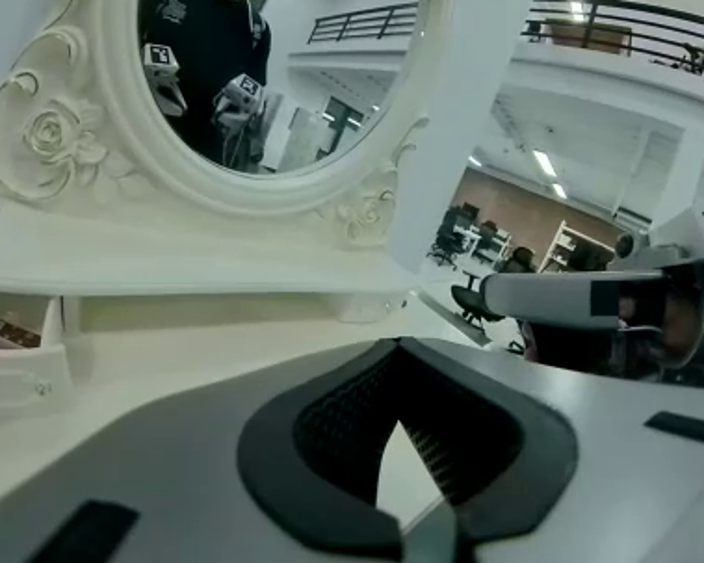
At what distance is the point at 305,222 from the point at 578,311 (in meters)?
0.428

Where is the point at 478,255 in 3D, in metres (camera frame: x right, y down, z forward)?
(1.993, -0.354, 4.182)

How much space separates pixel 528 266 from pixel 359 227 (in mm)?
2944

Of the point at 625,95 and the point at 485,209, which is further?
the point at 485,209

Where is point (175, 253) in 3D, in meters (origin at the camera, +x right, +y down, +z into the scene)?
(-0.220, -0.026, 0.330)

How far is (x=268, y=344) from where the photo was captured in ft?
1.341

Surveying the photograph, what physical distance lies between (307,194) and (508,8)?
778mm

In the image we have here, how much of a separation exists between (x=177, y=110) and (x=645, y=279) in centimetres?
47.3

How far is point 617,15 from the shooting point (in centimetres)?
121.4

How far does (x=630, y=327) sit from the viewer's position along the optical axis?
0.379 feet

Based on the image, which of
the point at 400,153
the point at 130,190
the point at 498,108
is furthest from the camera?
the point at 498,108

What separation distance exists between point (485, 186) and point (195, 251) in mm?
4425

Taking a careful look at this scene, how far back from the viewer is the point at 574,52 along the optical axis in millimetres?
1514

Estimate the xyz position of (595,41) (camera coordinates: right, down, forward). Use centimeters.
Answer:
(237.0, -220.3, 145.1)

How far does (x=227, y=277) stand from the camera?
342mm

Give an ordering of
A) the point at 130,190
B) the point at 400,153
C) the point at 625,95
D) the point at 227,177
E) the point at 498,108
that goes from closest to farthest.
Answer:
the point at 130,190
the point at 227,177
the point at 400,153
the point at 625,95
the point at 498,108

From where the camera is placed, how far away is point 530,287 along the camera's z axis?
141 mm

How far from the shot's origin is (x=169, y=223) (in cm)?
34.7

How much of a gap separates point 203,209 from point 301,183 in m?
0.158

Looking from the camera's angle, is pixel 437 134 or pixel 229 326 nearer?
pixel 229 326

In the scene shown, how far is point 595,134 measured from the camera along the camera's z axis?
2.399 m

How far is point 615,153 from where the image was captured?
96.85 inches

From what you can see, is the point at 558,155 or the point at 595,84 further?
the point at 558,155
